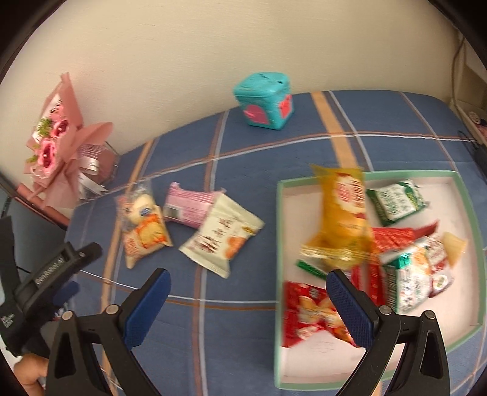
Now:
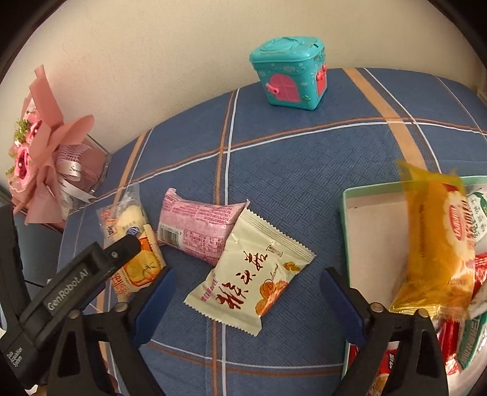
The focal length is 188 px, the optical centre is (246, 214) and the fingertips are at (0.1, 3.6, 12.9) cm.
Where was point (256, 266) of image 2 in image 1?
[226, 227]
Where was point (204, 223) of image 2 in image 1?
[196, 202]
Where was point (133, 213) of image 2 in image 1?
[145, 199]
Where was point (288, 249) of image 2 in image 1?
[247, 219]
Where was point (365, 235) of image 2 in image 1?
[298, 211]
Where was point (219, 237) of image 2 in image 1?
[205, 210]
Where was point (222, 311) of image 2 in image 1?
[203, 257]
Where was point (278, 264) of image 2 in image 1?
[240, 227]
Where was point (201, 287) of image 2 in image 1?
[191, 240]
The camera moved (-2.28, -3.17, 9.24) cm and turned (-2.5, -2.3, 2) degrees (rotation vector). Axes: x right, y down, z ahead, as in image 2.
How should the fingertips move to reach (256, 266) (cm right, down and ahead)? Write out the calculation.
In image 1: (226, 227)
Lens distortion: small
Without the rotation = (226, 227) rotated by (2.5, 2.3, -2) degrees = (234, 219)
Shift in y = 219 - 266 = -47 px
Pixels from centre = 219 - 214 = 5 px
Depth = (focal length * move down - pixels from centre * move ahead) / shift = (188 * (-3.17) - 5 * 9.24) / (-47) = (-595.96 - 46.2) / (-47) = -642.16 / (-47) = 13.7 cm
Right of the camera = (x - centre x) * depth / focal length = (256 - 246) * 13.7 / 188 = 0.7 cm
Down from the camera = (y - centre y) * depth / focal length = (266 - 214) * 13.7 / 188 = 3.8 cm
From the fingertips = (right, down, depth) - fingertips = (0.7, 3.8, 13.7) - (0.1, 3.6, 12.9) = (0.6, 0.2, 0.8) cm
Between the fingers? maybe
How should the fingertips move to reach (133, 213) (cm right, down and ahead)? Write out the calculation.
In image 1: (145, 199)
Lens distortion: large, but it has little effect on this depth
Without the rotation = (145, 199) rotated by (2.5, 2.3, -2) degrees = (154, 194)
Shift in x = 154 - 133 = 21 px
Pixels from centre = 154 - 246 = -92 px
Depth = (focal length * move right - pixels from centre * move ahead) / shift = (188 * (-2.28) - (-92) * 9.24) / 21 = (-428.64 - (-850.08)) / 21 = 421.44 / 21 = 20.1 cm
Right of the camera ~ -14.0 cm
Down from the camera ~ -0.2 cm
From the fingertips = (right, down, depth) - fingertips = (-14.0, -0.2, 20.1) - (0.1, 3.6, 12.9) = (-14.1, -3.8, 7.2) cm
Between the fingers? no
